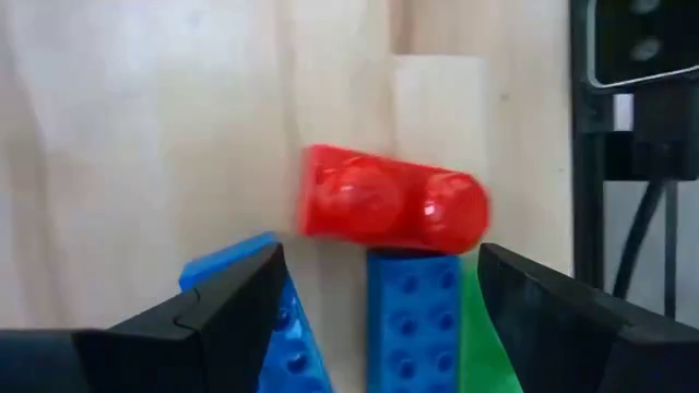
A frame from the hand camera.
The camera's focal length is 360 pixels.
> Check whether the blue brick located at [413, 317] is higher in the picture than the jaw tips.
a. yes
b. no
b. no
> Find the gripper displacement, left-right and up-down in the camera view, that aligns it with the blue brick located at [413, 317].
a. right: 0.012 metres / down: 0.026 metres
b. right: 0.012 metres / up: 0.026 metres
a. right: 0.012 metres / down: 0.026 metres
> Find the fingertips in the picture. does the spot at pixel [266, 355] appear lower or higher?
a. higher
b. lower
b. lower
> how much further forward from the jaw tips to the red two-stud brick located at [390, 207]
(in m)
0.008 metres.
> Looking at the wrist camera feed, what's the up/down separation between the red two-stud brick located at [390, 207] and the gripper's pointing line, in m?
Up: 0.015 metres.
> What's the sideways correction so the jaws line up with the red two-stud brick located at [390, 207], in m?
Right: 0.002 metres.
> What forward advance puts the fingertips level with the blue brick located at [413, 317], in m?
0.007 metres.
